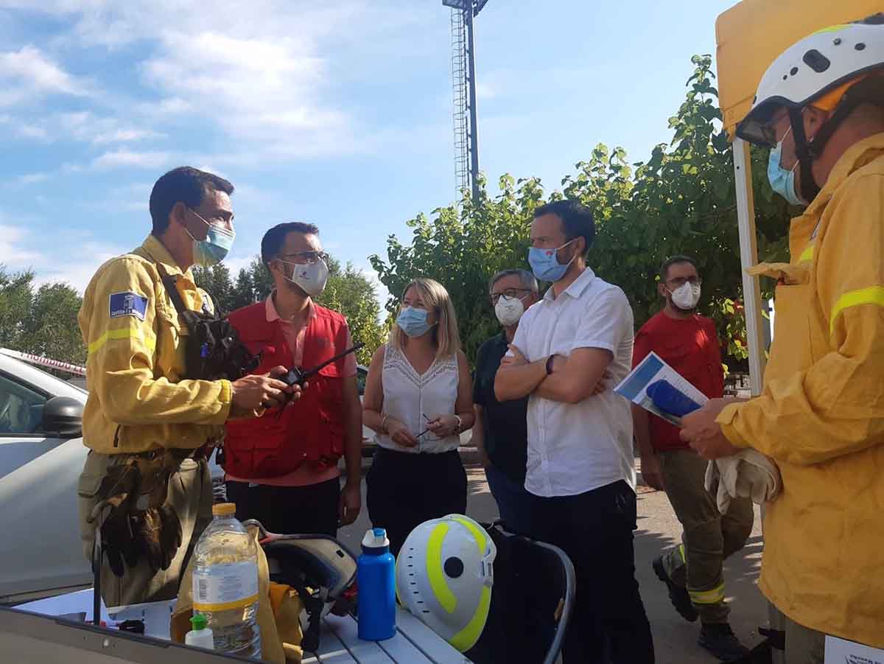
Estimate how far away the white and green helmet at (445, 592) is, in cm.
186.9
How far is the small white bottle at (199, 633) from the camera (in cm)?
142.1
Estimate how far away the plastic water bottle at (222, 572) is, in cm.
151.6
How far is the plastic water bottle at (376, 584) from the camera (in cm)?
175.5
